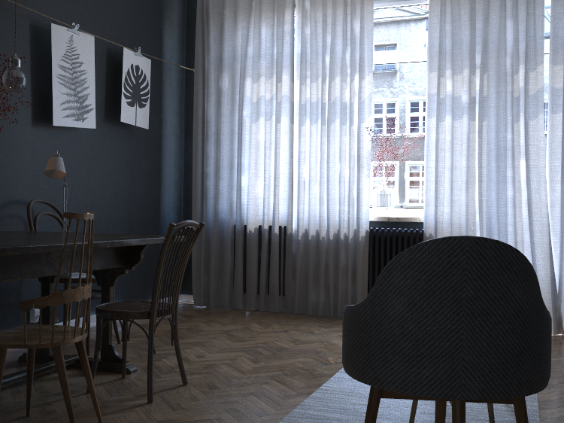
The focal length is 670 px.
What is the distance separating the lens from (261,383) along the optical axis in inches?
132

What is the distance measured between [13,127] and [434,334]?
3.19 m

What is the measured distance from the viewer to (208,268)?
5.94 m

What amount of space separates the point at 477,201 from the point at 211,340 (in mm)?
2286

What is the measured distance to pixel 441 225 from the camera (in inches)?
204

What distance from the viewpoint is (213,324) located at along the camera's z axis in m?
5.07

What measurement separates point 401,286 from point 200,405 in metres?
1.43

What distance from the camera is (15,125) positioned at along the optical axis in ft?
13.5

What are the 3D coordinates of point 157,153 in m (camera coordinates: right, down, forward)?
(-1.08, -0.50, 5.75)

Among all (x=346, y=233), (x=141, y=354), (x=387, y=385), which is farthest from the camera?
(x=346, y=233)

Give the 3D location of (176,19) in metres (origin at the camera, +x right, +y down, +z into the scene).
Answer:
(-0.96, -1.74, 6.03)

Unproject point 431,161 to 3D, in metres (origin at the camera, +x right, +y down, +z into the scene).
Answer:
(1.17, -0.39, 5.25)

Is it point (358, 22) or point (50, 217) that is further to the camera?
point (358, 22)

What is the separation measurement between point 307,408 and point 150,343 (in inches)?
29.9

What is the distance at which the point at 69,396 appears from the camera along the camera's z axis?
245 cm

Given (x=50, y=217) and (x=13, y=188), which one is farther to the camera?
(x=50, y=217)

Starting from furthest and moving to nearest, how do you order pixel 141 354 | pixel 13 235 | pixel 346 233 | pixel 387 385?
pixel 346 233
pixel 141 354
pixel 13 235
pixel 387 385

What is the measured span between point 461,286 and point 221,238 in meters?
4.20

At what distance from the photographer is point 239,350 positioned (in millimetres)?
4130

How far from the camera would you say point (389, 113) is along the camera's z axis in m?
5.76

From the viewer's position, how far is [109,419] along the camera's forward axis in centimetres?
272

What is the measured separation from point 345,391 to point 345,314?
1.24 meters

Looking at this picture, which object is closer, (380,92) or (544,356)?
(544,356)
